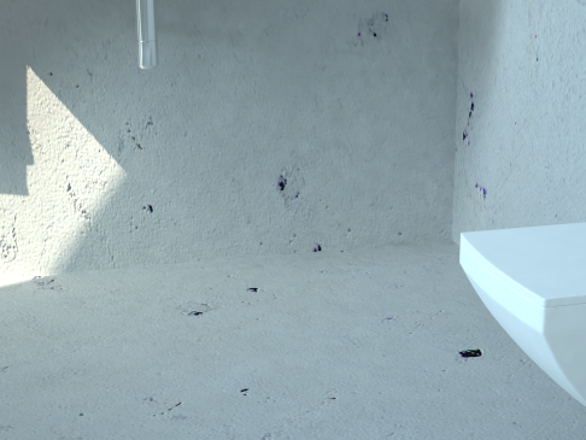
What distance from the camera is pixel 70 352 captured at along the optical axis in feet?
7.10

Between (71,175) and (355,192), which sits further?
(355,192)

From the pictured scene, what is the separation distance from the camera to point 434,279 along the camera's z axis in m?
2.53

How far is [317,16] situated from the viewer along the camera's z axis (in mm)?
2574

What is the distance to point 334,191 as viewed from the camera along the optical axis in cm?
271

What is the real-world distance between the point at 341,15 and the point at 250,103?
12.1 inches

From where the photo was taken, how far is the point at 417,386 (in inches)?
78.0

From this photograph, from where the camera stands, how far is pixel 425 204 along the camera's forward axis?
2775 millimetres

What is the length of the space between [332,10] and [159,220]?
2.15 ft

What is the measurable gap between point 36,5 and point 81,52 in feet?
0.45

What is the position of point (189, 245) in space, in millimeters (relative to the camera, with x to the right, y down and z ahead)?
(-250, 62, 2668)

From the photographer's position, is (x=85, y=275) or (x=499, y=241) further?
(x=85, y=275)

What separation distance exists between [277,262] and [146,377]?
69cm

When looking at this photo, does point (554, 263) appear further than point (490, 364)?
No

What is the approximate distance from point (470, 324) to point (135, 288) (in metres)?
0.78

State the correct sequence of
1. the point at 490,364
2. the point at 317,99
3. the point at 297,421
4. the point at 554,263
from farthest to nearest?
the point at 317,99 > the point at 490,364 > the point at 297,421 > the point at 554,263

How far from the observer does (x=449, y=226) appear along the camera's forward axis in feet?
9.22

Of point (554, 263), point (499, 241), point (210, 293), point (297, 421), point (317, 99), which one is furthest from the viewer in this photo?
point (317, 99)

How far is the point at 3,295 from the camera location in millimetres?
2475

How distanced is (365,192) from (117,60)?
2.28 ft

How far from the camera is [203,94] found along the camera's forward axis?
8.43ft

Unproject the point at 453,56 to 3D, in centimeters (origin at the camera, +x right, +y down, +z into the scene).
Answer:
(41, -42, 268)

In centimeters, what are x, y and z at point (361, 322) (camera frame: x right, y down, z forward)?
(15, 22, 228)
